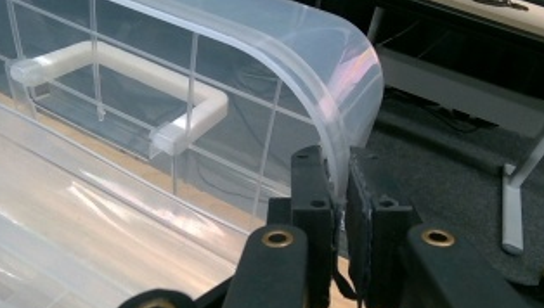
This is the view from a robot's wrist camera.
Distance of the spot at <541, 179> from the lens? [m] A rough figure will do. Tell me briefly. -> It's 1.6 meters away.
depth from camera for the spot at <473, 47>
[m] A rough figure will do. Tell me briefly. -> About 1.6 meters from the camera.
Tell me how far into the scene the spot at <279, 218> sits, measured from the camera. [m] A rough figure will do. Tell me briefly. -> That's 0.1 meters.
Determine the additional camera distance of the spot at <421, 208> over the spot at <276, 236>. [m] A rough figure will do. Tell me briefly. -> Around 1.3 meters, I think.
